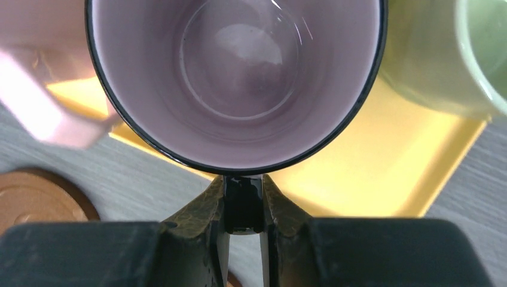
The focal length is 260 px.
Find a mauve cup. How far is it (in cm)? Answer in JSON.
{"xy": [237, 78], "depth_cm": 15.9}
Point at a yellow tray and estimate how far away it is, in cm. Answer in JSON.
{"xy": [377, 174], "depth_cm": 17.6}
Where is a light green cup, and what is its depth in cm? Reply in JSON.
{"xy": [444, 66], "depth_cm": 8.2}
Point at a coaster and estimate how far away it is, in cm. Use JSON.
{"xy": [41, 197], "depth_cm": 20.2}
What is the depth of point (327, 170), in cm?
17.9
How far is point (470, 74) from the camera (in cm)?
7.4
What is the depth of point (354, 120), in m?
0.169
